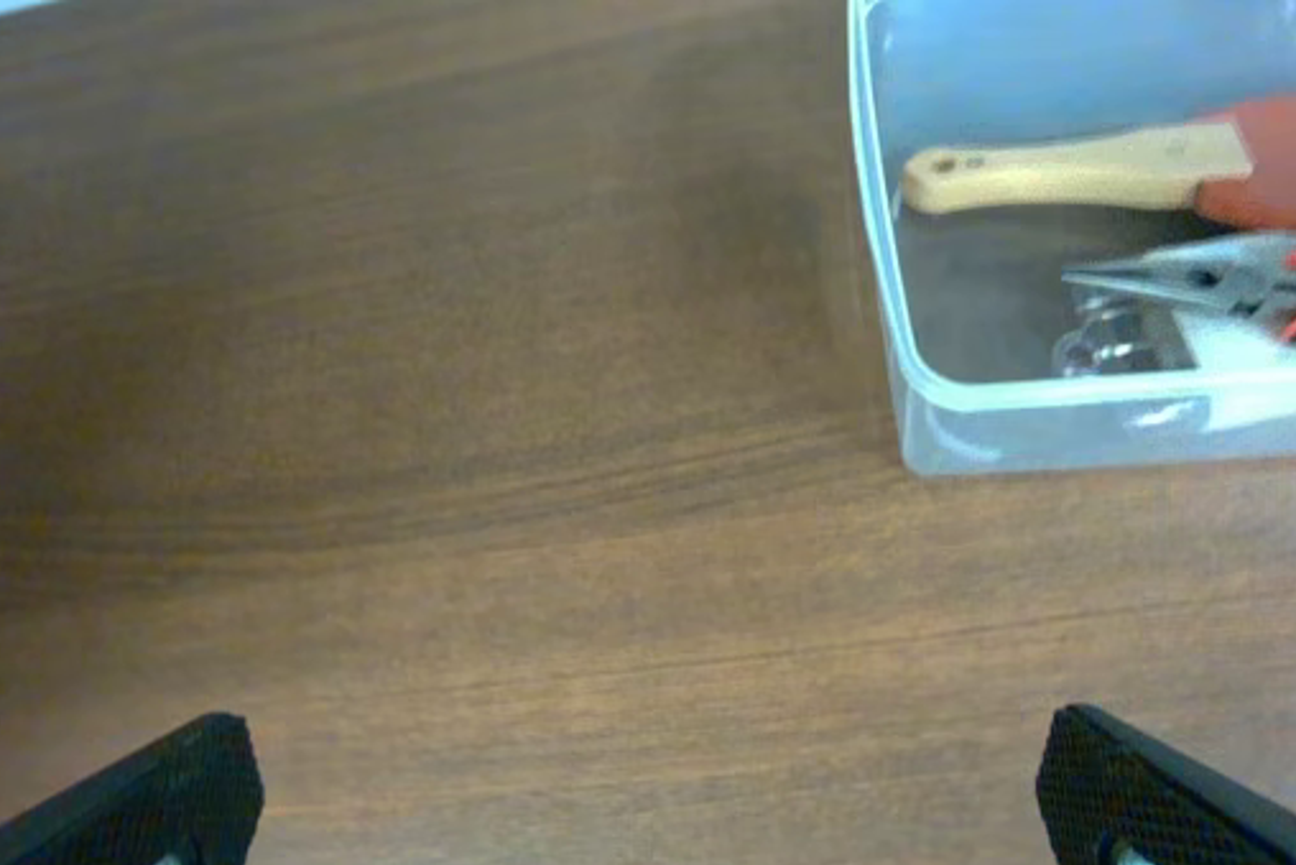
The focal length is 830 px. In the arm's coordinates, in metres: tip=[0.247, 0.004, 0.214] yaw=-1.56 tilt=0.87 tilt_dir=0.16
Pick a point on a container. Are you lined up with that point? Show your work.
Container: at (991, 72)
Where the gripper would land if lowered straight down: (763, 792)
Error right in the picture: about 0.113 m
Error up in the picture: about 0.286 m
Picture right, in the arm's axes = (cos(yaw), sin(yaw)) = (cos(-1.56), sin(-1.56)) = (0.011, -1.000)
Picture up, in the arm's axes = (-sin(yaw), cos(yaw)) = (1.000, 0.011)
Move = error right * picture right + error up * picture up = 0.113 * (0.011, -1.000) + 0.286 * (1.000, 0.011) = (0.287, -0.110) m
Goal = tip + move = (0.247, 0.004) + (0.287, -0.110) = (0.534, -0.106) m
Length of the move = sqrt(0.287^2 + (-0.110)^2) = 0.307 m
Lined up (within 0.02 m)? 0.307 >= 0.02, so no
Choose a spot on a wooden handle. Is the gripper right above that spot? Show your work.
Wooden handle: at (1144, 167)
Where the gripper would land if lowered straight down: (763, 792)
Error right in the picture: about 0.166 m
Error up in the picture: about 0.233 m
Picture right, in the arm's axes = (cos(yaw), sin(yaw)) = (cos(-1.56), sin(-1.56)) = (0.011, -1.000)
Picture up, in the arm's axes = (-sin(yaw), cos(yaw)) = (1.000, 0.011)
Move = error right * picture right + error up * picture up = 0.166 * (0.011, -1.000) + 0.233 * (1.000, 0.011) = (0.235, -0.163) m
Goal = tip + move = (0.247, 0.004) + (0.235, -0.163) = (0.482, -0.159) m
Length of the move = sqrt(0.235^2 + (-0.163)^2) = 0.286 m
Lined up (within 0.02 m)? 0.286 >= 0.02, so no
